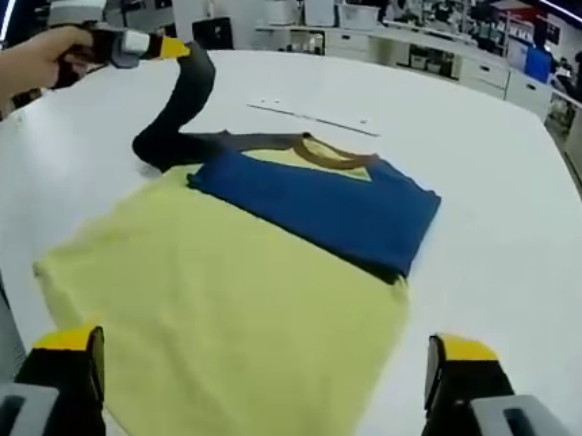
Looking through the camera, the spot at pixel (x=432, y=370) is about 0.09 metres away.
The estimated distance from the thin white strip at (x=307, y=118) to the spot at pixel (x=460, y=68) is 1.87 metres.
The camera depth at the thin white strip at (x=307, y=118) is 0.52 metres.
Going straight from the yellow T-shirt at (x=219, y=314) to the white table at (x=490, y=165) covers 0.48 metres.
The camera is separated from the yellow T-shirt at (x=219, y=314) by 0.23 metres.
Comparing how far the spot at pixel (x=210, y=167) and the spot at pixel (x=264, y=386) are from the camera, the nearer is the spot at pixel (x=264, y=386).
